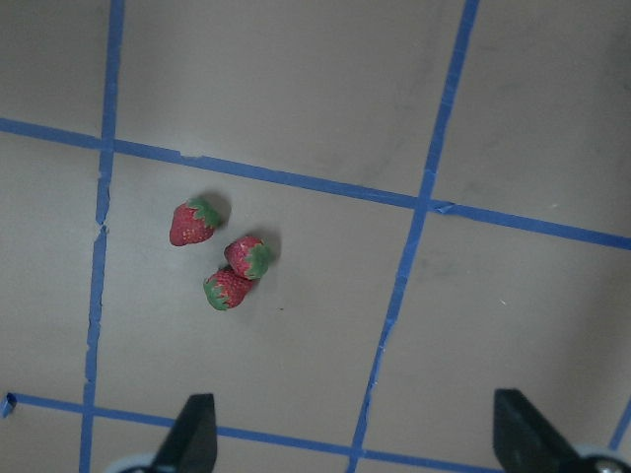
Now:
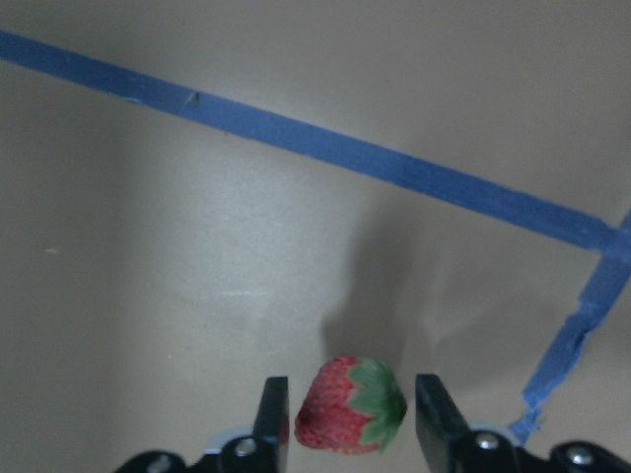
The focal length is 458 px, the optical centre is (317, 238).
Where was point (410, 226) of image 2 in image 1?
[26, 150]
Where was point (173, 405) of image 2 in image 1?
out of view
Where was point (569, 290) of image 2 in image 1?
[94, 167]
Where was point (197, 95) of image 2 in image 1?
out of view
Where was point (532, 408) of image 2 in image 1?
[102, 225]
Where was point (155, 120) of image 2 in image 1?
out of view
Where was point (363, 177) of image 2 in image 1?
[1, 132]
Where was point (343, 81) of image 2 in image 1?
out of view
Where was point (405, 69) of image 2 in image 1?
[4, 87]
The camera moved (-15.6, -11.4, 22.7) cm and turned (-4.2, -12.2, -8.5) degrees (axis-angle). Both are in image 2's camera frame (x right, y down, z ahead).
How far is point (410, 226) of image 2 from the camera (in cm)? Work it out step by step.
In image 1: (26, 150)
Lens distortion: small
Without the rotation = (26, 150) rotated by (4.2, 12.2, 8.5) degrees = (161, 93)
Disparity in x = 161 − 410 = -249 px
Pixels from centre = 161 − 317 = -156 px
Depth = (focal length × move right − pixels from centre × move ahead) ÷ disparity = (458 × (-15.6) − (-156) × 22.7) ÷ (-249) = (-7144.8 − (-3541.2)) ÷ (-249) = -3603.6 ÷ (-249) = 14.5 cm
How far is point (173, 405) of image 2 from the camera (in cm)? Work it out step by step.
In image 1: out of view, so can't triangulate
Estimated depth ≈ 19.4 cm
